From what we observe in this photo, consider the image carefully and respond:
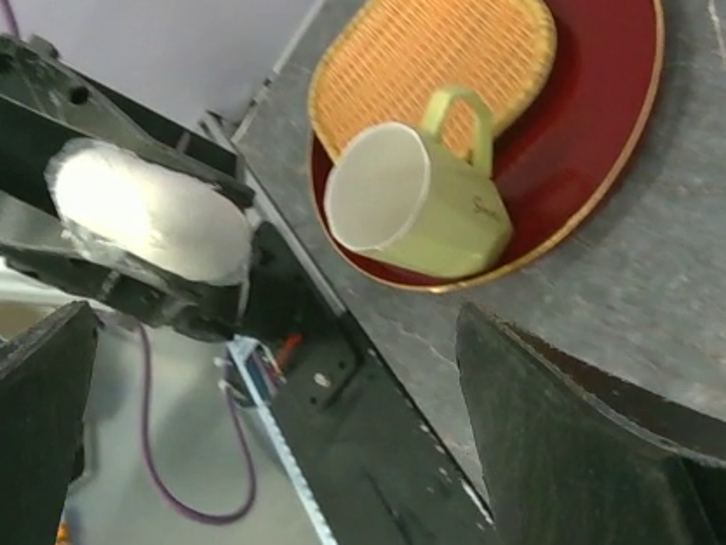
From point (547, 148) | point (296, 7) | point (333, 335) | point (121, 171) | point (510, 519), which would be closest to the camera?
point (510, 519)

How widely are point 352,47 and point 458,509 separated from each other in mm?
384

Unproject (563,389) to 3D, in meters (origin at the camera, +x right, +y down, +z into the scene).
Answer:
(0.028, 0.016, 0.100)

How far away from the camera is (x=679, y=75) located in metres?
0.430

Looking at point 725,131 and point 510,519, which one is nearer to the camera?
point 510,519

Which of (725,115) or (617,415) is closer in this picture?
(617,415)

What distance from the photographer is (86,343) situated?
0.137m

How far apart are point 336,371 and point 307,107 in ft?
0.900

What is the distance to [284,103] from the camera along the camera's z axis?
69.8 centimetres

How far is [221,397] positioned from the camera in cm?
65.1

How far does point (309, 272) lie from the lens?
2.006 ft

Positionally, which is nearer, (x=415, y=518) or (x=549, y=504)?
(x=549, y=504)

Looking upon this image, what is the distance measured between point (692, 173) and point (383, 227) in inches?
7.11

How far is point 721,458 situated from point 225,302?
0.456 m

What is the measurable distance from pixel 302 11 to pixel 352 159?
0.406 m

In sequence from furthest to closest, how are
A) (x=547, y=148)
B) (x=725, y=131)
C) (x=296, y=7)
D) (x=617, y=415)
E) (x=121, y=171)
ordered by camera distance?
1. (x=296, y=7)
2. (x=547, y=148)
3. (x=725, y=131)
4. (x=121, y=171)
5. (x=617, y=415)

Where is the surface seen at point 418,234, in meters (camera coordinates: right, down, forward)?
(0.031, -0.023, 0.400)

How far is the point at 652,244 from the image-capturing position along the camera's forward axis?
41.8 centimetres

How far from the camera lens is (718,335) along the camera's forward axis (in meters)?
0.385

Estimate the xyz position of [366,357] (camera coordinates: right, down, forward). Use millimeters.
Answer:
(1, 66, 543)

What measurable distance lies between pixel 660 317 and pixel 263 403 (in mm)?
338

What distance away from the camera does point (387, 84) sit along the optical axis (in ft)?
1.888

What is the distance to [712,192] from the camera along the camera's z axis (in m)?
0.402
